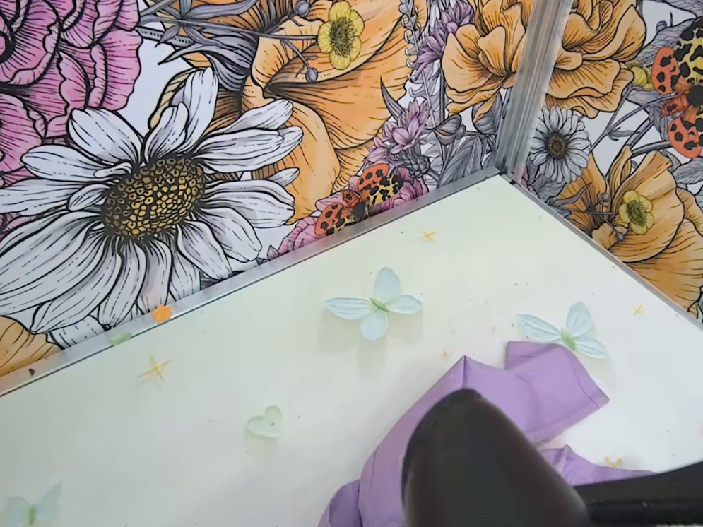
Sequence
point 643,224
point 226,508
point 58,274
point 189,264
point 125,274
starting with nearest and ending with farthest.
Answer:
point 226,508, point 58,274, point 125,274, point 189,264, point 643,224

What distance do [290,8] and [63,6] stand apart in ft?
0.616

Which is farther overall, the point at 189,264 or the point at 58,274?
the point at 189,264

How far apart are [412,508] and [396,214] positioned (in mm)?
691

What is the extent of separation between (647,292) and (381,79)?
460 mm

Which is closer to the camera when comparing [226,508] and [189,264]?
[226,508]

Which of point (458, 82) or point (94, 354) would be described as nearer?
point (94, 354)

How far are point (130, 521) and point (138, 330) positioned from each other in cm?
21.2

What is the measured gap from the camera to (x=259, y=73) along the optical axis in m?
0.520

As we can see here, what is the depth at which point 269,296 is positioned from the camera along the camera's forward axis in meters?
0.619

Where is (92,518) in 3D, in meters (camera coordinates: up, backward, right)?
(-0.207, -0.445, -0.218)

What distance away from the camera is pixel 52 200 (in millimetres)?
483

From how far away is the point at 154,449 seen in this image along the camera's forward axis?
486 millimetres

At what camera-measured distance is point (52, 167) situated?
468 mm

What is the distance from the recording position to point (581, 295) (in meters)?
0.616

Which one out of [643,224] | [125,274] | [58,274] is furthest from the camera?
[643,224]

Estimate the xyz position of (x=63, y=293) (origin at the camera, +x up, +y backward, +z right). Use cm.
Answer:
(-3.1, -54.3, -28.7)

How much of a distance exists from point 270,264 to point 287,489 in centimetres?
29.5

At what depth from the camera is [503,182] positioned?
79.3cm

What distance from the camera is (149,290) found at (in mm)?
600

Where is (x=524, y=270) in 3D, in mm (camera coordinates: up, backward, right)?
(-10, -650, 249)

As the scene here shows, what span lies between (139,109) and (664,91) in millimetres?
620

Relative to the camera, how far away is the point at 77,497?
457 millimetres
